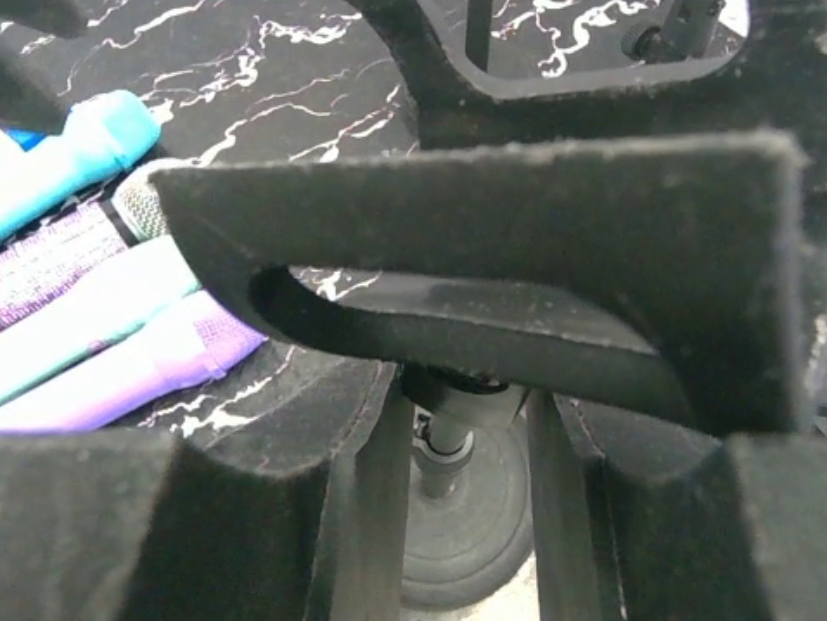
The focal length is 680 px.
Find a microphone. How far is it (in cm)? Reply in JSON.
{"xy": [120, 296], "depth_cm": 36.6}
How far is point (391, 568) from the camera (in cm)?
9.1
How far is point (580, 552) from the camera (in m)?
0.07
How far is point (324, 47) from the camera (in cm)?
53.1
